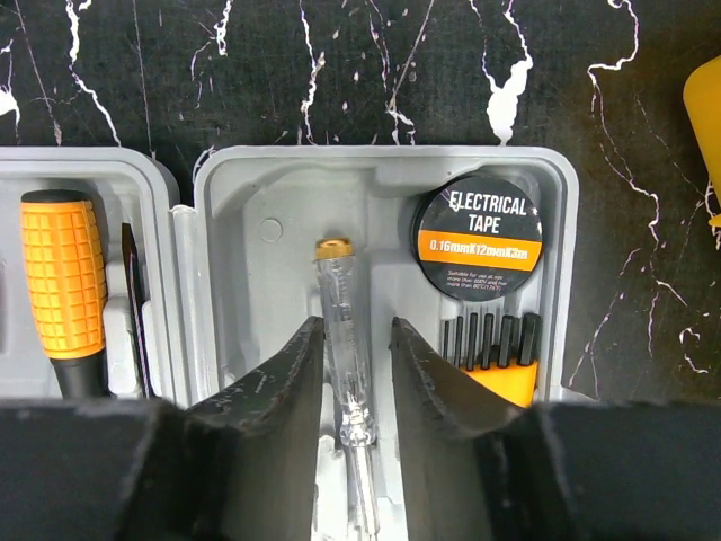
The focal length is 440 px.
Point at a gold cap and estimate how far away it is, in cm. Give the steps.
Location: (329, 248)
Edge pixels: (316, 250), (351, 246)
Size in pixels = √((351 − 316)² + (250 − 246)²) = 35 px
True size ≈ 1.3 cm
Distance from the camera = focal length × true size / size in pixels = 440 × 1.3 / 35 = 16.3 cm
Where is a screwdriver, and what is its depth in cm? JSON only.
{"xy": [61, 239], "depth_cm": 13.9}
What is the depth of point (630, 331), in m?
0.176
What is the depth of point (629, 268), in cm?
17.0
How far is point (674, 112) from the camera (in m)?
0.157
